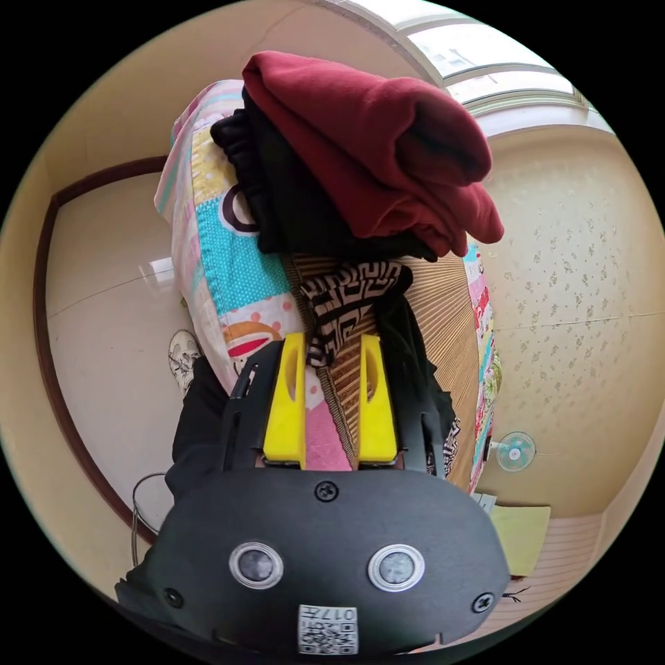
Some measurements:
1. Identify whichever of the spot at x=409, y=301 and the spot at x=402, y=287 lies farther from the camera.
A: the spot at x=409, y=301
B: the spot at x=402, y=287
A
2. In this picture, how far from the camera is the spot at x=331, y=393?
A: 189 mm
B: 266 mm
C: 134 mm
B
3. Camera distance of the spot at x=489, y=359?
A: 2762 mm
B: 1336 mm
B
4. Who is nearer to the camera, the spot at x=350, y=465 or the spot at x=504, y=387?
A: the spot at x=350, y=465
B: the spot at x=504, y=387
A
5. please estimate depth for the spot at x=214, y=234
A: 180 mm
B: 293 mm
C: 476 mm
A
6. What distance separates the spot at x=402, y=287 from the spot at x=504, y=387?
A: 9446 mm
B: 2073 mm
C: 5698 mm
D: 3437 mm
B
7. Could you work out the distance between the spot at x=331, y=393 and the spot at x=409, y=301?
A: 447 mm
B: 282 mm
B
